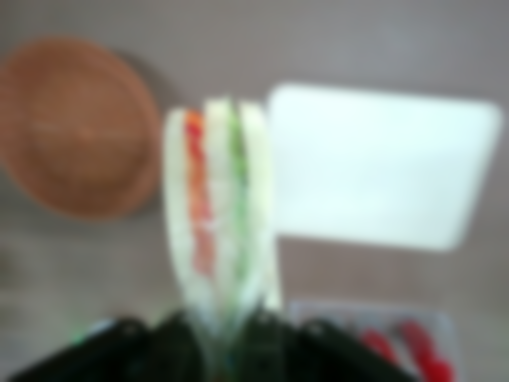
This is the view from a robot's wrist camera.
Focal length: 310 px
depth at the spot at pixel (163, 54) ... 497 mm
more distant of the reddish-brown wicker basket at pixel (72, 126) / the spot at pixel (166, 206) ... the reddish-brown wicker basket at pixel (72, 126)
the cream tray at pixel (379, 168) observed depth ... 535 mm
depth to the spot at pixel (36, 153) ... 550 mm
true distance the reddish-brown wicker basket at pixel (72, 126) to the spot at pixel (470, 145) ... 681 mm
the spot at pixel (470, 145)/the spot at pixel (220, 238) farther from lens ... the spot at pixel (470, 145)
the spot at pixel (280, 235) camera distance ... 590 mm
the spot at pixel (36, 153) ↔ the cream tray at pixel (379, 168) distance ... 608 mm
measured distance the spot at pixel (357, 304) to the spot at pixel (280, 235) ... 226 mm
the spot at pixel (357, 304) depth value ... 632 mm
